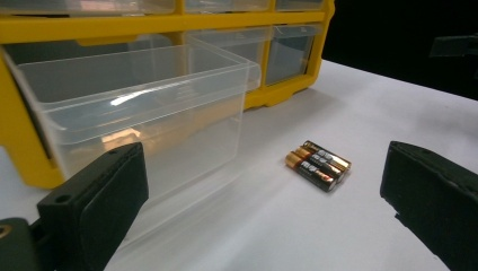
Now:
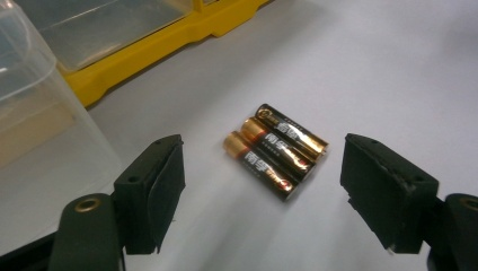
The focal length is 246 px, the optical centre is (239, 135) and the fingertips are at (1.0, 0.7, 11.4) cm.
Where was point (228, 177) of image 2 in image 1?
[288, 177]
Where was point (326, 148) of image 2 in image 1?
[349, 165]
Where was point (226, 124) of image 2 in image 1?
[283, 151]
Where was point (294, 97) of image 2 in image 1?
[324, 142]
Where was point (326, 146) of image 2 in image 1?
[349, 164]
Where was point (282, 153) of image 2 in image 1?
[323, 164]
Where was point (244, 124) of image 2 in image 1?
[297, 149]
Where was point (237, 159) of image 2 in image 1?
[294, 168]
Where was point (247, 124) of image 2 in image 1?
[299, 149]
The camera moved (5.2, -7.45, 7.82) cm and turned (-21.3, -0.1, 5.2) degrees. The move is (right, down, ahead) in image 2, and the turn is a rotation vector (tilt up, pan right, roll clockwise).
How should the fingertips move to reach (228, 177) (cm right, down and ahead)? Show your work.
Same point in image 1: (288, 177)
Lens distortion: small
Without the rotation = (288, 177) rotated by (21.3, 0.1, -5.2) degrees = (288, 80)
Parallax in y = 80 - 177 = -97 px
Pixels from centre = 80 - 135 = -55 px
Depth = (focal length * move down - pixels from centre * move ahead) / parallax = (246 * (-7.45) - (-55) * 7.82) / (-97) = (-1832.7 - (-430.1)) / (-97) = -1402.6 / (-97) = 14.5 cm
Right of the camera = (x - centre x) * depth / focal length = (228 - 239) * 14.5 / 246 = -0.6 cm
Down from the camera = (y - centre y) * depth / focal length = (177 - 135) * 14.5 / 246 = 2.5 cm
From the fingertips = (right, down, depth) - fingertips = (-0.6, 2.5, 14.5) - (1.0, 0.7, 11.4) = (-1.6, 1.8, 3.1) cm
Would closing now pinch that exact spot? no
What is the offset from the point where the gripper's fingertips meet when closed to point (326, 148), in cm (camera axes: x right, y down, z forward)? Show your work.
Same point in image 1: (349, 165)
Lens distortion: small
Without the rotation = (349, 165) rotated by (21.3, 0.1, -5.2) degrees = (351, 61)
Parallax in y = 61 - 148 = -87 px
Pixels from centre = 61 - 135 = -74 px
Depth = (focal length * move down - pixels from centre * move ahead) / parallax = (246 * (-7.45) - (-74) * 7.82) / (-87) = (-1832.7 - (-578.68)) / (-87) = -1254.02 / (-87) = 14.4 cm
Right of the camera = (x - centre x) * depth / focal length = (326 - 239) * 14.4 / 246 = 5.1 cm
Down from the camera = (y - centre y) * depth / focal length = (148 - 135) * 14.4 / 246 = 0.8 cm
From the fingertips = (right, down, depth) - fingertips = (5.1, 0.8, 14.4) - (1.0, 0.7, 11.4) = (4.1, 0.1, 3.0) cm
Would closing now pinch that exact spot? no
